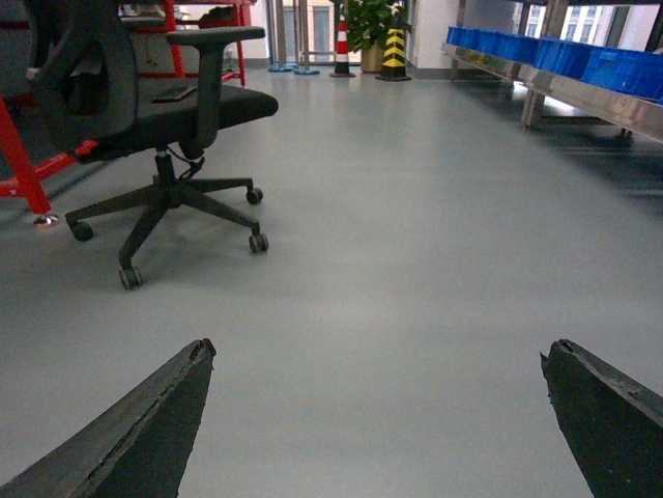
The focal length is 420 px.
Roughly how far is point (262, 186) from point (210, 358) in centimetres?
169.2

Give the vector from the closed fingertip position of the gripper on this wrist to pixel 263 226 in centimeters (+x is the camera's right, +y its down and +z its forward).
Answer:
(-26.4, -13.0, 131.5)

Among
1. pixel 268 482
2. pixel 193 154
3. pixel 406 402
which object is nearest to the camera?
pixel 268 482

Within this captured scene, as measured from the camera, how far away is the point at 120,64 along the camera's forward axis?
3.010ft

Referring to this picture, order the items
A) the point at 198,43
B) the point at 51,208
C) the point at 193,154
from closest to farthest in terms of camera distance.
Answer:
the point at 198,43 < the point at 193,154 < the point at 51,208

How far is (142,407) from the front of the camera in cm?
7.6

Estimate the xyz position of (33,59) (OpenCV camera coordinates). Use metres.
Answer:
(-0.759, -0.495, 1.027)

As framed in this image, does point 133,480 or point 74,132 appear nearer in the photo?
point 133,480

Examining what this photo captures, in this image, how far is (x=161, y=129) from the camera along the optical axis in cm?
100.9

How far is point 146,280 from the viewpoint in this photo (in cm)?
114.2

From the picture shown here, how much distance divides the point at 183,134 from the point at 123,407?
109.4cm

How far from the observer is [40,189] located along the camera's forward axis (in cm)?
138.9

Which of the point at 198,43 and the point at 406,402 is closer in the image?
the point at 406,402

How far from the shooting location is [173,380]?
0.084 meters

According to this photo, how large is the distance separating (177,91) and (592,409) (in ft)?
4.541

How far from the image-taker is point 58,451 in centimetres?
6.8

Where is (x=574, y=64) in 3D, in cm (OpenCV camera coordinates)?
(108.4, -88.8, 188.5)

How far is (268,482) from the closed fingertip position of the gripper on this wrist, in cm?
66.7

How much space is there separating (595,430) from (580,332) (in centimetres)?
103.1

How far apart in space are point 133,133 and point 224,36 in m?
0.314

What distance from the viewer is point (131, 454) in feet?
0.236

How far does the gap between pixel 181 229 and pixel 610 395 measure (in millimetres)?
1453

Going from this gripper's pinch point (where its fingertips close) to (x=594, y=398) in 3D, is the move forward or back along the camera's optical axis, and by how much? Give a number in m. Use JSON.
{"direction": "back", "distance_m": 0.021}

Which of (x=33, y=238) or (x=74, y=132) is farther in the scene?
(x=33, y=238)

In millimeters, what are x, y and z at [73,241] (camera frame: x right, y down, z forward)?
(-860, -55, 1335)

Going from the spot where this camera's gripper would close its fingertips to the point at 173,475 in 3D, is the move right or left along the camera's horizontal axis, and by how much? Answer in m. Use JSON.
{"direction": "left", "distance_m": 0.043}

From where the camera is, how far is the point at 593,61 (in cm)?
171.5
